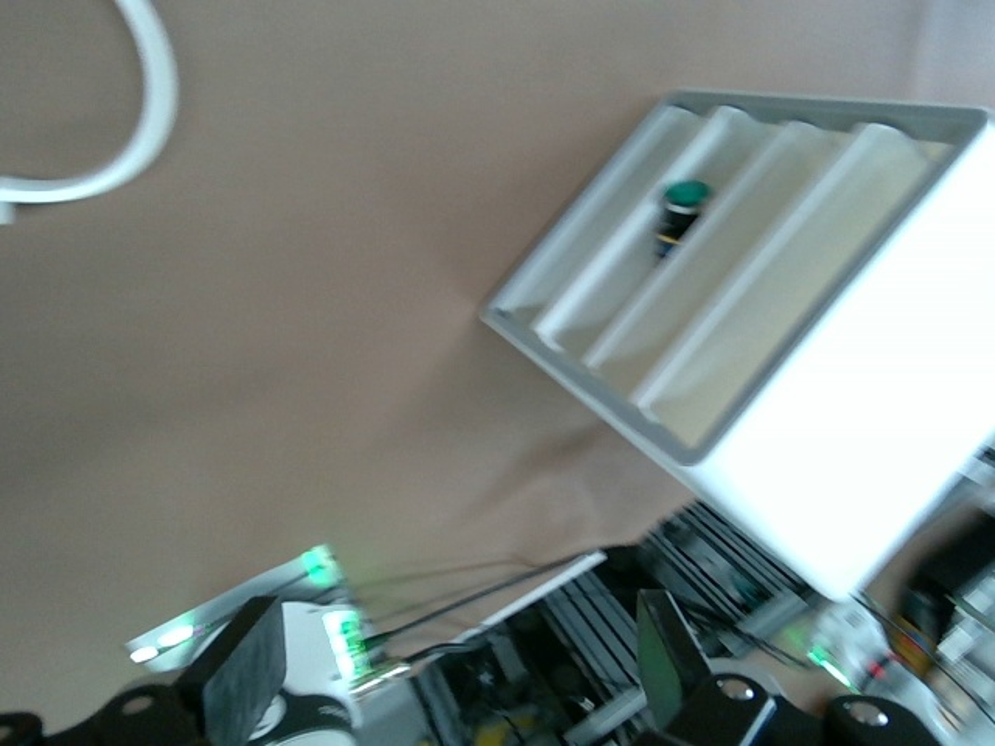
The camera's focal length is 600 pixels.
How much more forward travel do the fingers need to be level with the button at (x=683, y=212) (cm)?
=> ~35 cm.
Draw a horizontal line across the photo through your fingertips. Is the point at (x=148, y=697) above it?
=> No.
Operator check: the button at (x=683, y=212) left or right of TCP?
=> Right.
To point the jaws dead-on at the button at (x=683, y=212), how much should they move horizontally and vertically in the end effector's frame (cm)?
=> Right 16 cm; up 17 cm.
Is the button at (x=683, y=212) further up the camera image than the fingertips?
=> Yes.
